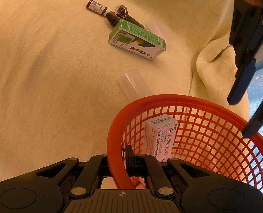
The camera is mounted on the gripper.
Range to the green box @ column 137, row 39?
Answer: About 0.282 m.
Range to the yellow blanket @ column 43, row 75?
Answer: About 0.204 m.
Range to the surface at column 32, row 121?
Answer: About 0.182 m.
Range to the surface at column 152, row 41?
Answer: About 0.288 m.
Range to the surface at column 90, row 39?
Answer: About 0.270 m.
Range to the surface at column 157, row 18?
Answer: About 0.413 m.
